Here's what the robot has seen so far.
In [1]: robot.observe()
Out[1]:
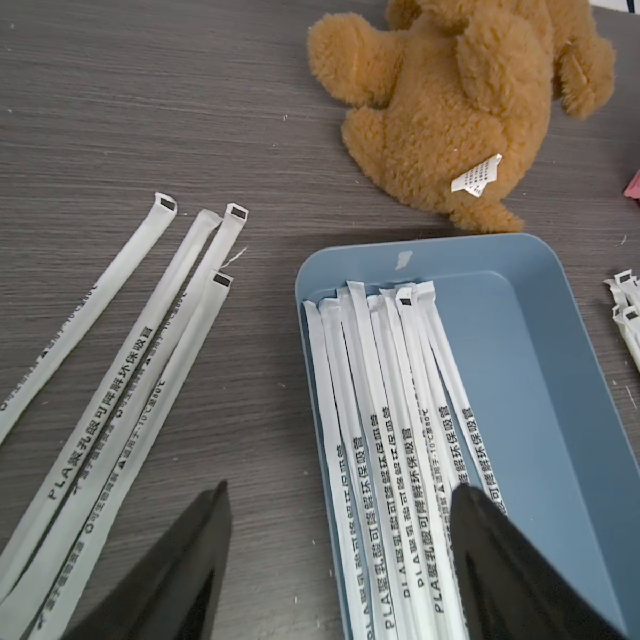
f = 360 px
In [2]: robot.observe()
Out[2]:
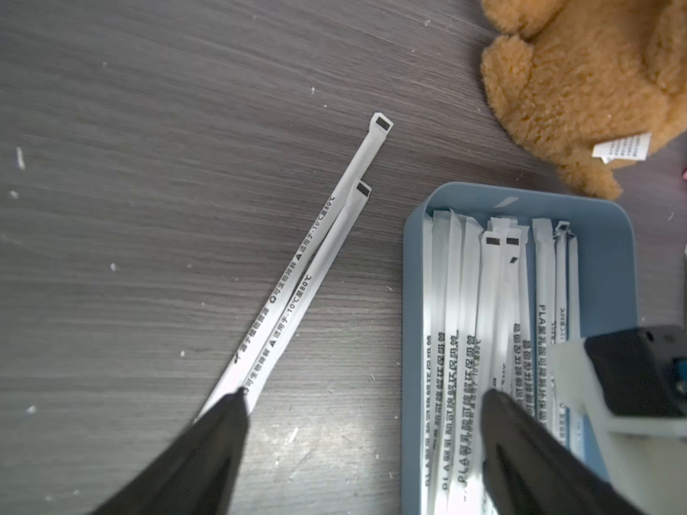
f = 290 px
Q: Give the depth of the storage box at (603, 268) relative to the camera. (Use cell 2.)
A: 0.234 m.
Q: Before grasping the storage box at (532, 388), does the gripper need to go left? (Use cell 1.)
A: Nope.
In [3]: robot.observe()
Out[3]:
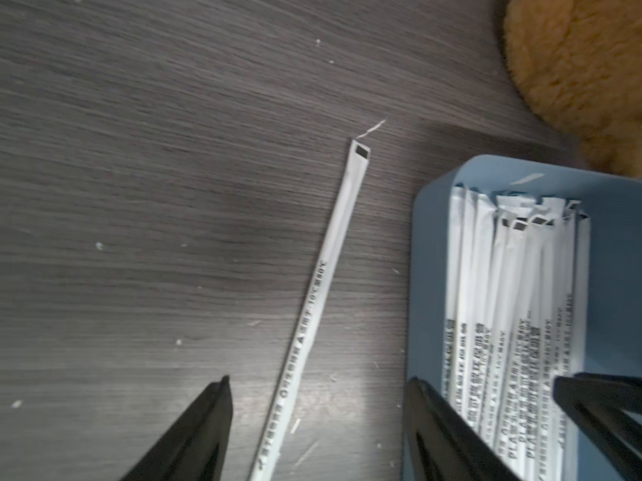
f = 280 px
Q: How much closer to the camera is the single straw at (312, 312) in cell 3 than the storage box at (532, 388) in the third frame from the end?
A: 0.085 m.
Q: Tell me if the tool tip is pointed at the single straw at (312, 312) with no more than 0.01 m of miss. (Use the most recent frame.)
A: Nope.
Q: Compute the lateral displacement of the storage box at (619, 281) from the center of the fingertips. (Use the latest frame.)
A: Right: 0.231 m.
